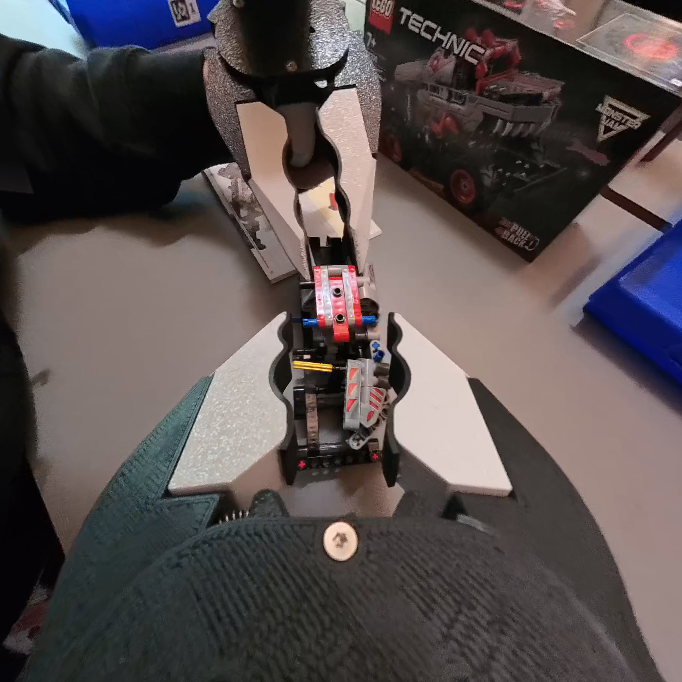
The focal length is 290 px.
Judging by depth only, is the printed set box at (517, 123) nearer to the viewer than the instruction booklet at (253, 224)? Yep.
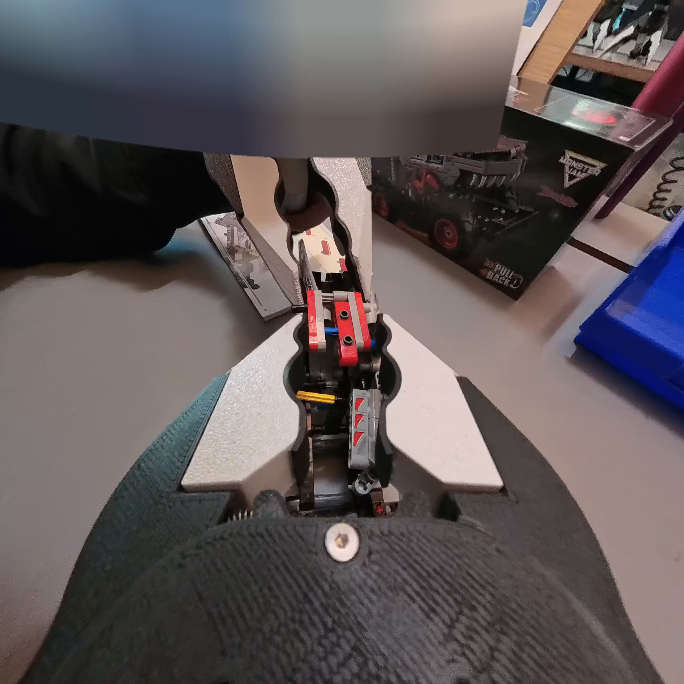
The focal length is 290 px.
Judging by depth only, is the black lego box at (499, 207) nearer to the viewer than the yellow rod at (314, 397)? Nope.
